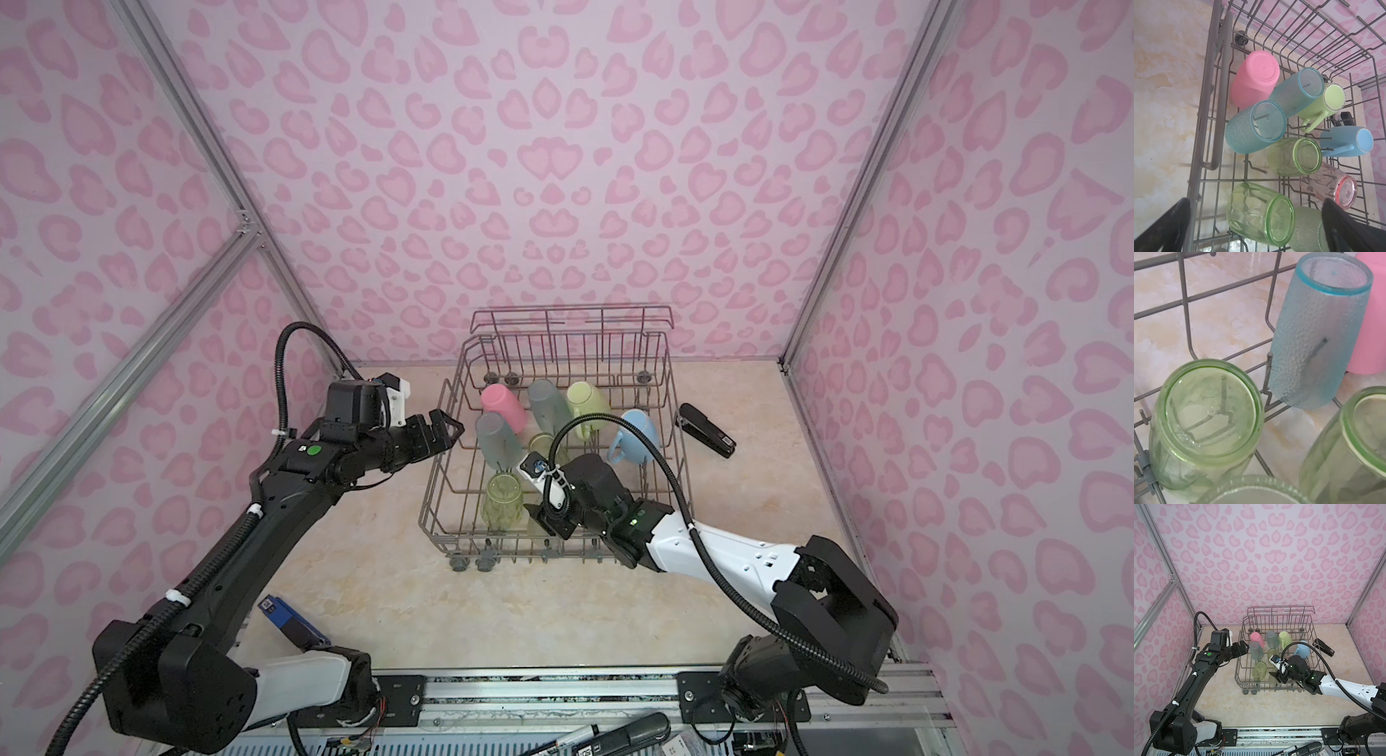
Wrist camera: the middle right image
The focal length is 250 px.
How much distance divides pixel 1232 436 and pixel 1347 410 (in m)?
0.075

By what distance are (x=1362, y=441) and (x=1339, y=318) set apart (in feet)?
0.340

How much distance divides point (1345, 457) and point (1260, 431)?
61 mm

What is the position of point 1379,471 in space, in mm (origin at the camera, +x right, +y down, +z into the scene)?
(71, 53, 149)

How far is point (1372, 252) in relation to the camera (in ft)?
0.832

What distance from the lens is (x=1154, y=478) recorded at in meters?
0.176

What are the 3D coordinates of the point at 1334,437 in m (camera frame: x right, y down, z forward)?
(0.049, 0.037, 0.167)

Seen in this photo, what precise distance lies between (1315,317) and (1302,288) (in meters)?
0.024

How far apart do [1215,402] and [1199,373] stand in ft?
0.067

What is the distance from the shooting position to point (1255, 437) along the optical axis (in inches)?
5.58

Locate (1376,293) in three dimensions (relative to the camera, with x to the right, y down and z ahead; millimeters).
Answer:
(110, -74, 252)

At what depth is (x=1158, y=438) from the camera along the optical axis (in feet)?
0.446

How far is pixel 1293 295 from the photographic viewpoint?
0.727ft

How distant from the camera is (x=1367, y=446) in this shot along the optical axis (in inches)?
5.97

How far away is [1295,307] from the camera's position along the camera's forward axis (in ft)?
0.728

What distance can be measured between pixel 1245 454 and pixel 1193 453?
28mm

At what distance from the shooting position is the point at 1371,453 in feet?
0.495

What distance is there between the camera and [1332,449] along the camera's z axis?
0.171 meters
